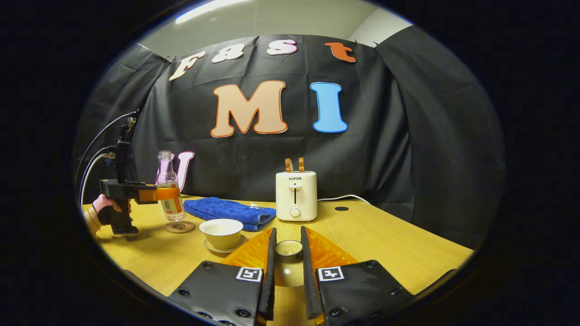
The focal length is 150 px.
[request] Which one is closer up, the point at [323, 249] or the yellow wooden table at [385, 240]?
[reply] point at [323, 249]
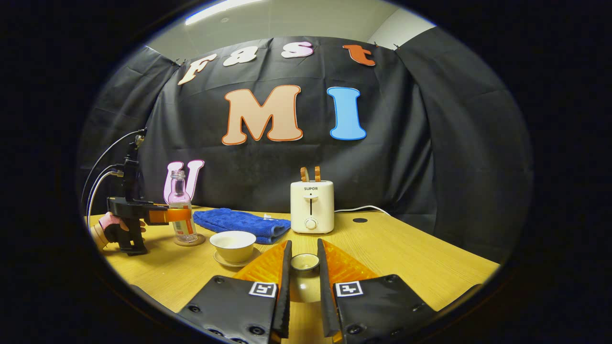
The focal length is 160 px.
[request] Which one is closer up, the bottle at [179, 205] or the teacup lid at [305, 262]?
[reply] teacup lid
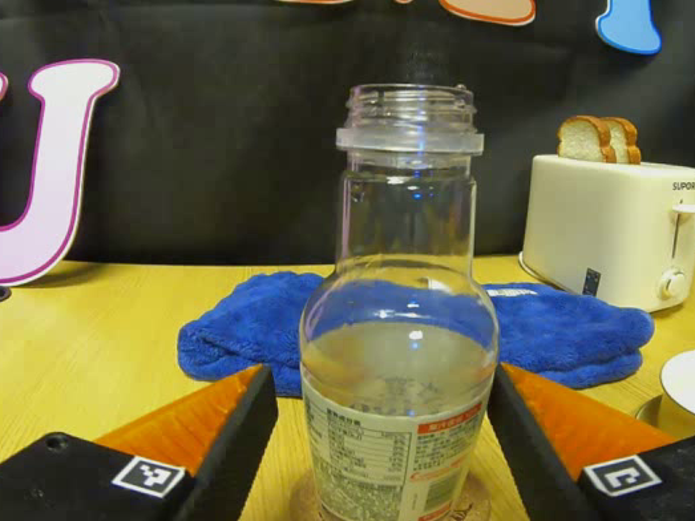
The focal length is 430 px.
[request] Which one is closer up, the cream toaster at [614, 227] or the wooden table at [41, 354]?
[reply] wooden table
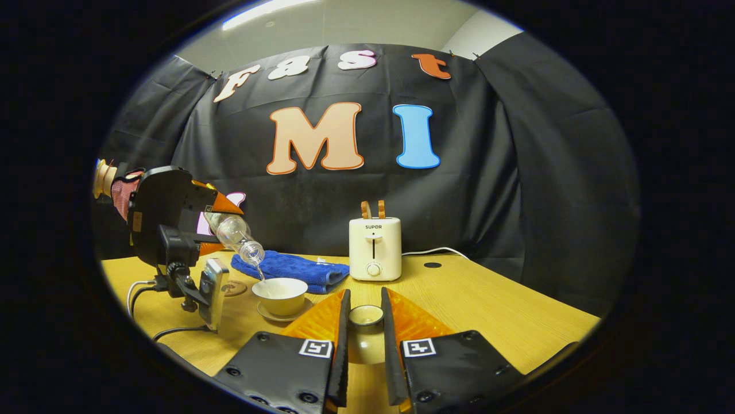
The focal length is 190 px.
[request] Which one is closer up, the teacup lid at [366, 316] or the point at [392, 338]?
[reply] point at [392, 338]
